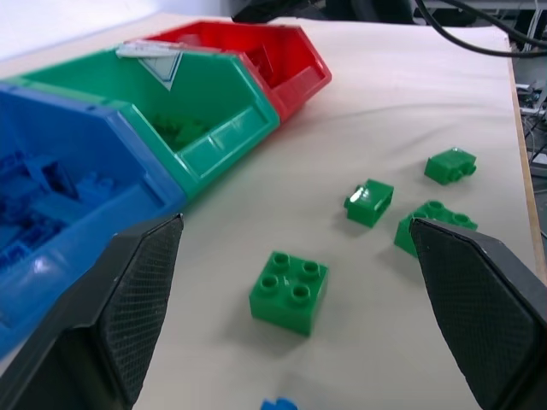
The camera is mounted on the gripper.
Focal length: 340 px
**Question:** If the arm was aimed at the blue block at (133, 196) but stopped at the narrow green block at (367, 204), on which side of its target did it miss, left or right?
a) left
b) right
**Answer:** b

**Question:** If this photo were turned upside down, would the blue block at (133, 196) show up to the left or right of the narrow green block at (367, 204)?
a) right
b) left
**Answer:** a

